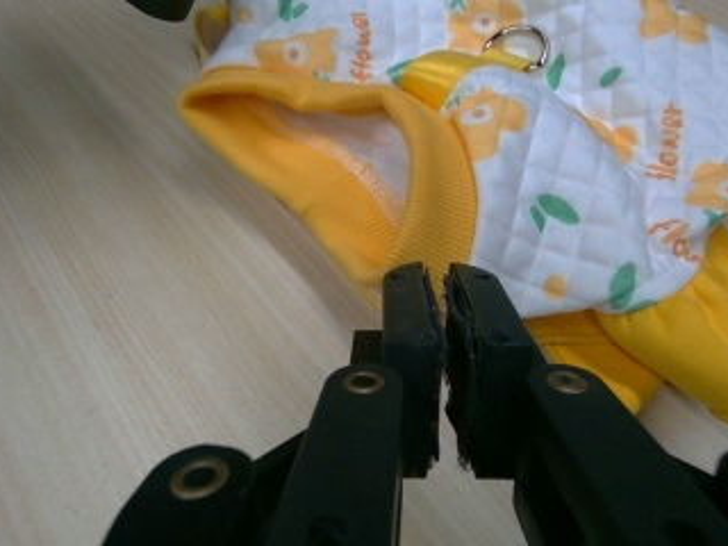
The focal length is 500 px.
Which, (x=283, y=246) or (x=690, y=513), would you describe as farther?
(x=283, y=246)

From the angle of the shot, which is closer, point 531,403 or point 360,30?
point 531,403

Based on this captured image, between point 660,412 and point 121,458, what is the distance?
16.5cm

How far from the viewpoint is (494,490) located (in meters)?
0.14

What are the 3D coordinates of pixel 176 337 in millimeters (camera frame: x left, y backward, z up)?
(63, -170, -22)

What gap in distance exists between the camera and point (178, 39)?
23.9cm

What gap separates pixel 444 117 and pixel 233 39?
9.9 cm

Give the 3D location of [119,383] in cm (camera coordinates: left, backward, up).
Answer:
(7.9, -16.5, -3.6)

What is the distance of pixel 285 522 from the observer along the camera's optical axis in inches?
1.86

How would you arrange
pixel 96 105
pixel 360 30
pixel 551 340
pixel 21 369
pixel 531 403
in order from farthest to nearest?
pixel 96 105, pixel 360 30, pixel 21 369, pixel 551 340, pixel 531 403

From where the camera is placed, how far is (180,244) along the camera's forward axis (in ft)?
0.61

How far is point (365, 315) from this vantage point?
16.7cm

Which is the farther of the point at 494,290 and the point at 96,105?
the point at 96,105

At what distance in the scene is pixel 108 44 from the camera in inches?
9.50

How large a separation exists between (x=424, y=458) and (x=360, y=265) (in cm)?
8.1

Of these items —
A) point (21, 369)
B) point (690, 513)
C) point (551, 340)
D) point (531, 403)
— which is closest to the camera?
point (690, 513)

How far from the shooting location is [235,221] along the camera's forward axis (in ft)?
0.62

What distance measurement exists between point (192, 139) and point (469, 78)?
0.385ft

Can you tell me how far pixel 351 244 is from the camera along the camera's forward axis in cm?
15.5

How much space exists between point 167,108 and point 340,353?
137 mm

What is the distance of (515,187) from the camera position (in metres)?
0.14

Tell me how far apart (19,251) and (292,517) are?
0.19 m

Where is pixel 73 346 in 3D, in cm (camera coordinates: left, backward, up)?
(9.8, -17.2, -2.5)
